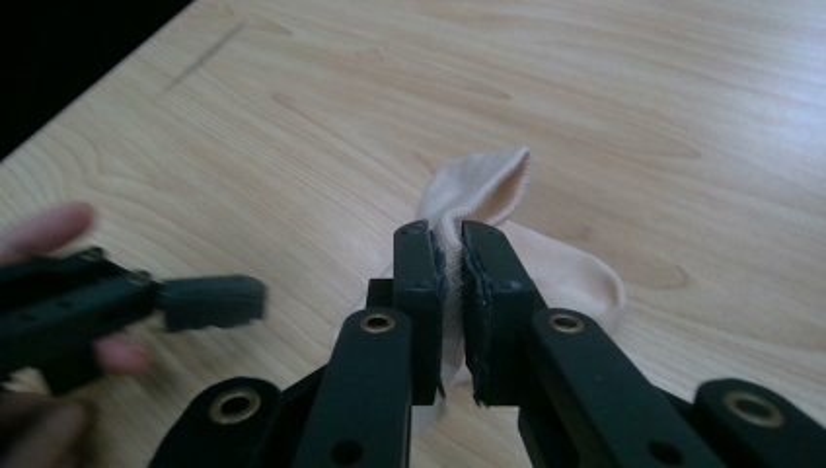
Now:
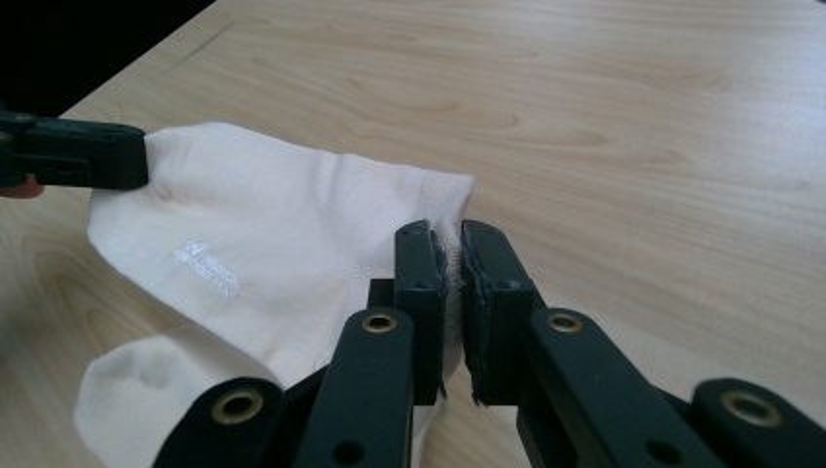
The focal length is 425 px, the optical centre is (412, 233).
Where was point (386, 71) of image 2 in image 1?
[471, 148]
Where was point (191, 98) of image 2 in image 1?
[193, 150]
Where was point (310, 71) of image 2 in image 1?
[358, 129]
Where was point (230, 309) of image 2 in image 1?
out of view
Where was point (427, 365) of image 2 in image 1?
on the gripper
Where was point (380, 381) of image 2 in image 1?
on the gripper
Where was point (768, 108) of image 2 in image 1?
out of view
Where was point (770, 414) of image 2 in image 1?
on the gripper
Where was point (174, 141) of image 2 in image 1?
hidden
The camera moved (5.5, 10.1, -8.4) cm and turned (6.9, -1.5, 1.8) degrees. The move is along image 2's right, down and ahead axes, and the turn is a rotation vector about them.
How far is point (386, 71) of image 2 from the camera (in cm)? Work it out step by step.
Match in image 1: (471, 148)
Lens distortion: small
Without the rotation = (471, 148) rotated by (-6.9, 1.5, -1.8) degrees = (479, 198)
Shift in y = 198 − 71 = 127 px
Pixels from centre = 198 − 233 = -35 px
Depth = (focal length × move down − pixels from centre × move ahead) ÷ shift = (425 × 10.1 − (-35) × (-8.4)) ÷ 127 = (4292.5 − 294) ÷ 127 = 3998.5 ÷ 127 = 31.5 cm
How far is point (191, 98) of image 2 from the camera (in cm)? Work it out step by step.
Match in image 1: (193, 150)
Lens distortion: small
Without the rotation = (193, 150) rotated by (-6.9, 1.5, -1.8) degrees = (208, 209)
Shift in y = 209 − 98 = 111 px
Pixels from centre = 209 − 233 = -24 px
Depth = (focal length × move down − pixels from centre × move ahead) ÷ shift = (425 × 10.1 − (-24) × (-8.4)) ÷ 111 = (4292.5 − 201.6) ÷ 111 = 4090.9 ÷ 111 = 36.9 cm
